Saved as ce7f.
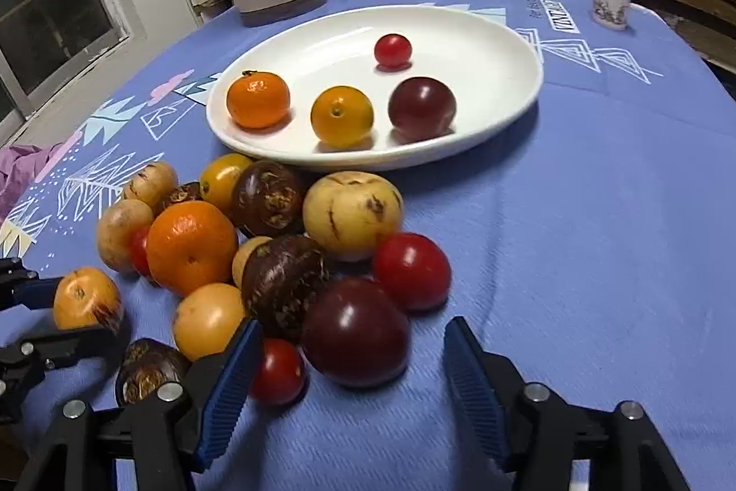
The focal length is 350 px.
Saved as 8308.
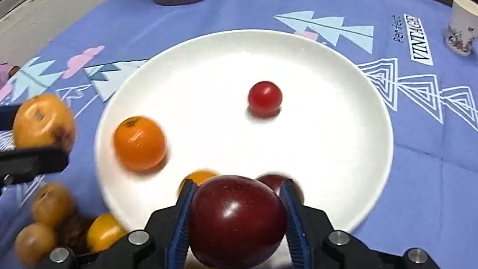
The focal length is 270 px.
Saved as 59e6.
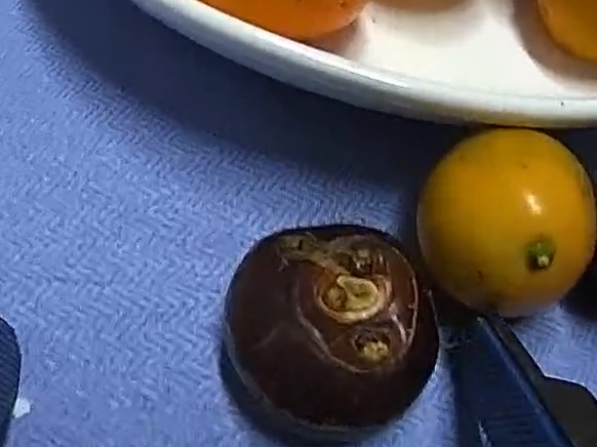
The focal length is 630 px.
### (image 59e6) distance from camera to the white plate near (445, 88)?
roughly 11.3 centimeters

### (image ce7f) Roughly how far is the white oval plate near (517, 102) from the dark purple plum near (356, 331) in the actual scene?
roughly 16.6 centimeters

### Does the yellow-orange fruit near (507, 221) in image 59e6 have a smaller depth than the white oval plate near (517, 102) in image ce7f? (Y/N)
Y

